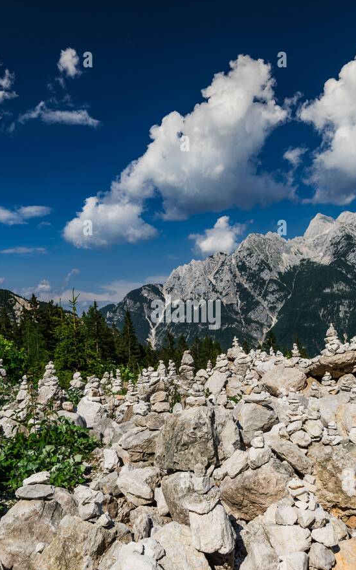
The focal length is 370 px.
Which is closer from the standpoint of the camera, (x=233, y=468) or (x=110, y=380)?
(x=233, y=468)

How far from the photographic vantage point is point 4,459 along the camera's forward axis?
11.8 meters

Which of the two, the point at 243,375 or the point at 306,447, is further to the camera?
the point at 243,375

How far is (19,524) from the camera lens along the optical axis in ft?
25.0

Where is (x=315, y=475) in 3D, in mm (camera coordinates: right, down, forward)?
(4151, 5808, 10233)

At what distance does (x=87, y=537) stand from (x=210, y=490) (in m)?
2.97

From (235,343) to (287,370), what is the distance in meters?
11.4

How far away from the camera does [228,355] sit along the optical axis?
29842mm

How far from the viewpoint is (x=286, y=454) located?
34.9 feet

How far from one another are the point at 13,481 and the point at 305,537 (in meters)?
8.62

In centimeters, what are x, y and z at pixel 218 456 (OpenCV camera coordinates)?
(127, 548, 1082)

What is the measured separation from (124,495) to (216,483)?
2.76m

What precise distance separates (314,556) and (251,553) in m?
1.48

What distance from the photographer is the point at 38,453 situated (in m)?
12.5

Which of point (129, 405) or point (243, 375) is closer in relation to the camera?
point (129, 405)

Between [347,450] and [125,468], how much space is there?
6.99m

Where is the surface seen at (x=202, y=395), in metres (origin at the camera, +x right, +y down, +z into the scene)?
(1.23, 5.73, 17.92)

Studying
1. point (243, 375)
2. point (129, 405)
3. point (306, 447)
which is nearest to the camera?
point (306, 447)

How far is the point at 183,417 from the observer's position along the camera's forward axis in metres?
10.9

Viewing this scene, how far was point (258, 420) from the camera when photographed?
12.6 m

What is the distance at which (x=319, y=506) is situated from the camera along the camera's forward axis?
335 inches

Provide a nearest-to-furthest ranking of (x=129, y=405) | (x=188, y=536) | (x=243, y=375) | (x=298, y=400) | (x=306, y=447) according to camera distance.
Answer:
(x=188, y=536) → (x=306, y=447) → (x=298, y=400) → (x=129, y=405) → (x=243, y=375)

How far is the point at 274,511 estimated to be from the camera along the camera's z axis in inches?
346
